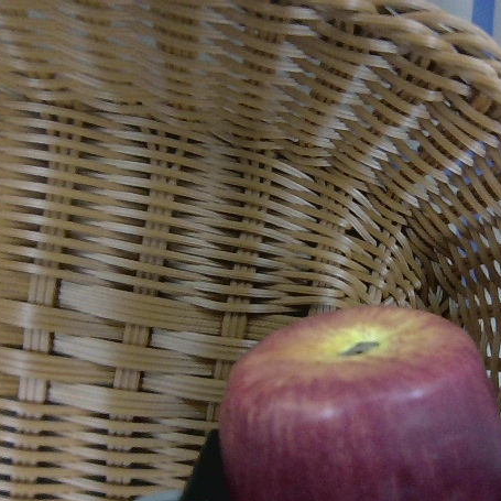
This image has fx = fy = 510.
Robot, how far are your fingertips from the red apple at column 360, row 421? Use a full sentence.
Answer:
The separation between the fingertips and the red apple at column 360, row 421 measures 49 millimeters.
